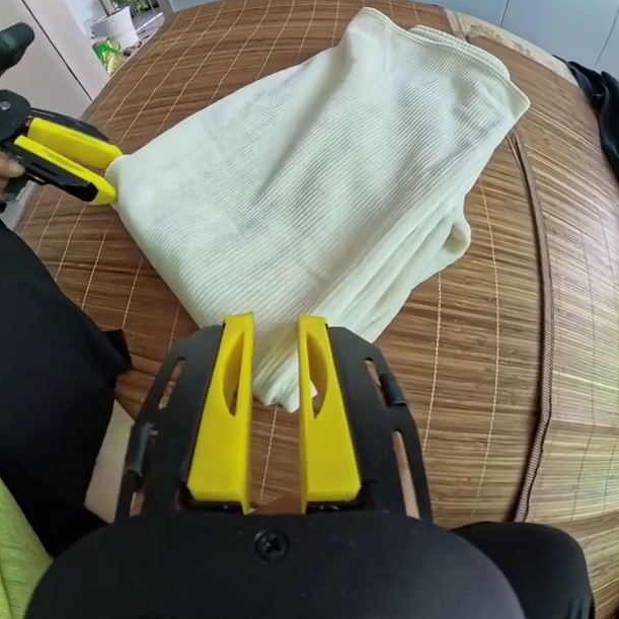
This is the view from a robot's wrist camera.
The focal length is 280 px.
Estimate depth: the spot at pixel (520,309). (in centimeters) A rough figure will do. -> 24 centimeters
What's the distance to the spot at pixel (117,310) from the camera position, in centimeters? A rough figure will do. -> 27 centimeters
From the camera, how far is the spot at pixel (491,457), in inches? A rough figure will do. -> 8 inches
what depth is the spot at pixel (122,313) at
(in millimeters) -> 271 millimeters
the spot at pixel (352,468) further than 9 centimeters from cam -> nope
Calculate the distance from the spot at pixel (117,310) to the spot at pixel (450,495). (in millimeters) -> 389 millimeters
